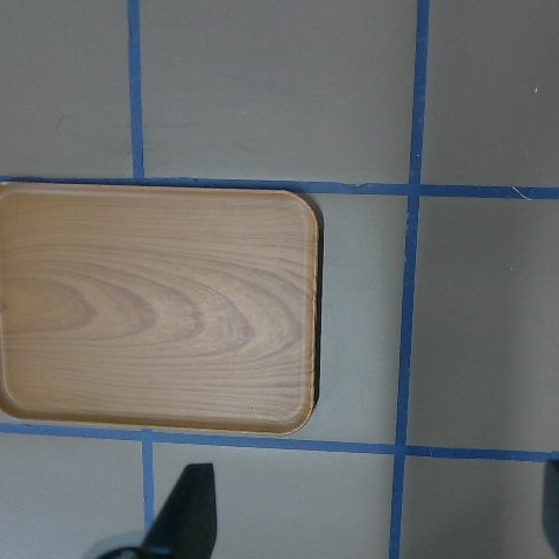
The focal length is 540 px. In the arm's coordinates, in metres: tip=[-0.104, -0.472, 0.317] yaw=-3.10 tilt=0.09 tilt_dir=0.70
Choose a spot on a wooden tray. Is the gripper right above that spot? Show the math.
Wooden tray: at (146, 305)
Spot straight below the gripper: (372, 288)
Error right in the image ≈ -0.207 m
Error up in the image ≈ -0.016 m
Image right, in the arm's axes = (cos(yaw), sin(yaw)) = (cos(-3.10), sin(-3.10)) = (-0.999, -0.042)
Image up, in the arm's axes = (-sin(yaw), cos(yaw)) = (0.042, -0.999)
Move = error right × image right + error up × image up = -0.207 × (-0.999, -0.042) + (-0.016) × (0.042, -0.999) = (0.206, 0.025) m
Target = tip + move = (-0.104, -0.472) + (0.206, 0.025) = (0.102, -0.447) m
Length of the move = √(0.206² + 0.025²) = 0.208 m
Lined up (within 0.02 m)? 0.208 ≥ 0.02, so no
